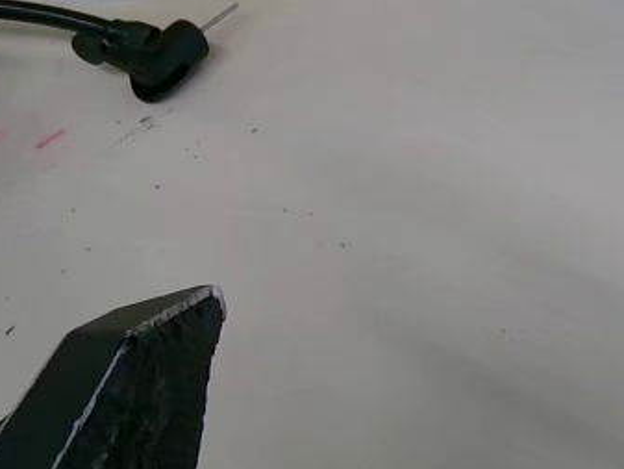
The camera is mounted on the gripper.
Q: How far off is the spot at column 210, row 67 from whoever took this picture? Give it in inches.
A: 10.5
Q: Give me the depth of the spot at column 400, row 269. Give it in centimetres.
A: 19.1
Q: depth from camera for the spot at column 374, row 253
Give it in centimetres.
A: 19.7
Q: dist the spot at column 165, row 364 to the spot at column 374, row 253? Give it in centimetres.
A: 11.9
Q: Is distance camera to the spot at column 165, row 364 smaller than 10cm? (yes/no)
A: yes
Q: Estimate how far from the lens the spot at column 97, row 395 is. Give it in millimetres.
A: 68
